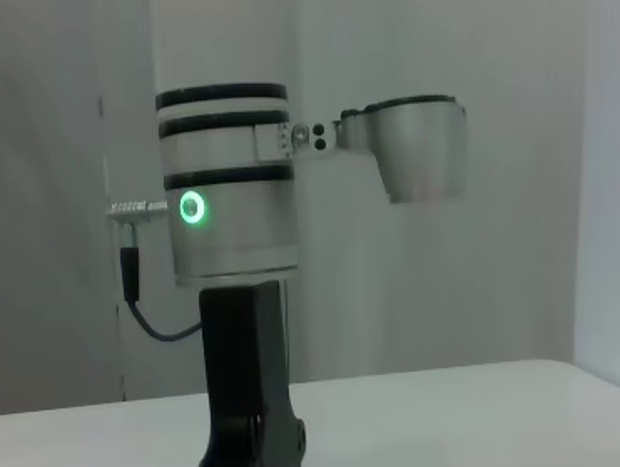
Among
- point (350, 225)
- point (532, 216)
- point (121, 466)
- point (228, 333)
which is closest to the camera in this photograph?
point (228, 333)

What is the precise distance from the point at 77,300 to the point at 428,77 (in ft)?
3.318

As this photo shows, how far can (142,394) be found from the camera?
6.988 feet

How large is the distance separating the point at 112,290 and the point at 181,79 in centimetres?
175.1

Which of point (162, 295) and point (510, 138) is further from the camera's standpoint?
point (162, 295)

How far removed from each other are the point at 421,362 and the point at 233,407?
42.25 inches

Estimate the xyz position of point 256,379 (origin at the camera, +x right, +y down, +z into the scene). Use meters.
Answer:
(-0.020, 0.055, 0.379)

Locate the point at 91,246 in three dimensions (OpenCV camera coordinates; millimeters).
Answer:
(-447, 28, 2070)

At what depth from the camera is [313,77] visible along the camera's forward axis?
182.5cm

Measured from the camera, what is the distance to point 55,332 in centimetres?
208.7

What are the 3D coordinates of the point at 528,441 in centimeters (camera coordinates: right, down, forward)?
(15.7, 14.9, 72.1)

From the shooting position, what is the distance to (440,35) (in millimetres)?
1345

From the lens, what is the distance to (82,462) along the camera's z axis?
67.0 centimetres

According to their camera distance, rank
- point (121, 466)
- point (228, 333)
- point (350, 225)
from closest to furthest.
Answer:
point (228, 333) < point (121, 466) < point (350, 225)

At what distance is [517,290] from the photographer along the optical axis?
1175 millimetres

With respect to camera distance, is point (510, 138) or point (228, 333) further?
point (510, 138)

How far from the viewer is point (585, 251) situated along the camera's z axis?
2.951 ft

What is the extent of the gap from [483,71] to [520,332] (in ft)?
1.049

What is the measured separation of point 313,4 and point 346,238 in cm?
42.3

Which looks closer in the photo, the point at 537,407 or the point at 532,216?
the point at 537,407

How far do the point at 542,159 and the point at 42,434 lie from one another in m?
0.643

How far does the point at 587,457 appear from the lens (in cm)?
69.3

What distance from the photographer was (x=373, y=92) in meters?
1.566
